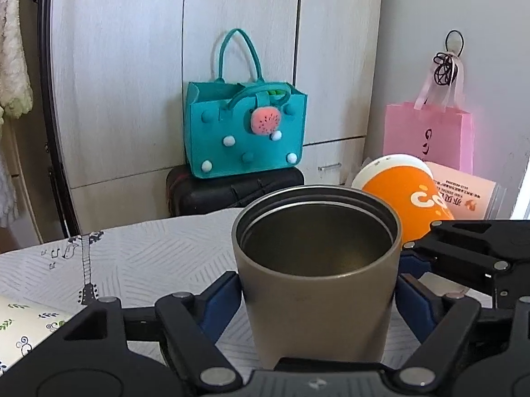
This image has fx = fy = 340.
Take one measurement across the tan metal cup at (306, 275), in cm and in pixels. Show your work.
Physical span: about 6.2 cm
Edges: (240, 280), (397, 270)
Apparent span = sqrt((397 - 240)^2 + (280 - 270)^2) = 157 px
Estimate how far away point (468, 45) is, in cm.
82.8
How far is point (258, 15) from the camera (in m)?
0.83
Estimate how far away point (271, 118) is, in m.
0.76
